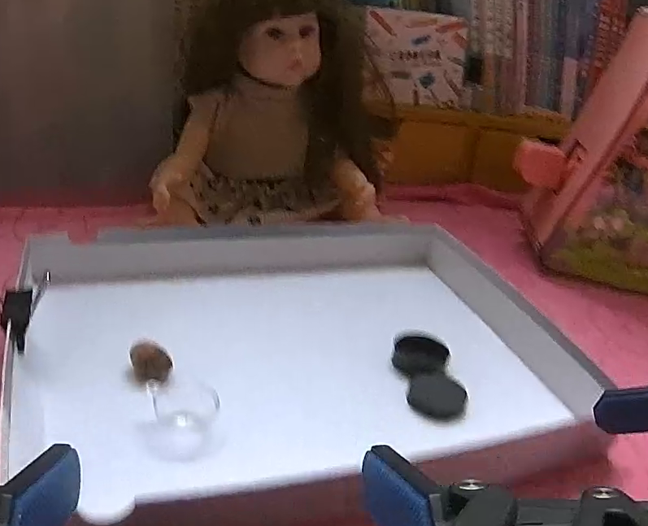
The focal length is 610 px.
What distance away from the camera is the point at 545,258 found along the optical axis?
1.628 ft

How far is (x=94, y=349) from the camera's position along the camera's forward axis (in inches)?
12.18

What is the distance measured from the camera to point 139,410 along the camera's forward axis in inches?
10.74

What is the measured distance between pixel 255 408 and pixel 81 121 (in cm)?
32.9

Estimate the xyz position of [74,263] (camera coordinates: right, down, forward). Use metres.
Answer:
(-0.160, -0.001, 0.368)

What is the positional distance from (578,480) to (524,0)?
532 mm

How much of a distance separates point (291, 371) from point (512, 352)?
0.150 meters

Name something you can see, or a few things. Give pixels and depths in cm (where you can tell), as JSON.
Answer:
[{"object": "long-haired doll", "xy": [268, 122], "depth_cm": 47.9}, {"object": "black binder clip", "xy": [19, 306], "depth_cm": 27.7}, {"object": "shallow white tray", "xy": [512, 301], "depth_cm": 38.3}, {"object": "brown cork", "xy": [150, 359], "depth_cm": 28.9}, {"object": "small clear glass bottle", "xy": [183, 419]}, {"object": "pink patterned bag", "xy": [642, 163], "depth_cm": 46.7}]

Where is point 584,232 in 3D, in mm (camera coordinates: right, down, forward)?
(224, -29, 487)

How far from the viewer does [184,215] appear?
454 millimetres

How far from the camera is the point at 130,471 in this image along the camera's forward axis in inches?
9.35

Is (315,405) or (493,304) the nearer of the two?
(315,405)

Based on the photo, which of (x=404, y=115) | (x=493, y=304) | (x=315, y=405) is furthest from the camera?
(x=404, y=115)

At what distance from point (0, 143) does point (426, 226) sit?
0.363 metres

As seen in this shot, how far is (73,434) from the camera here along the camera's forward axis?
0.815ft

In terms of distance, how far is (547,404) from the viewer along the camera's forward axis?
33.3 cm

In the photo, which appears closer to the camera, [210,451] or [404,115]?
[210,451]

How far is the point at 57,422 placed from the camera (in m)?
0.252
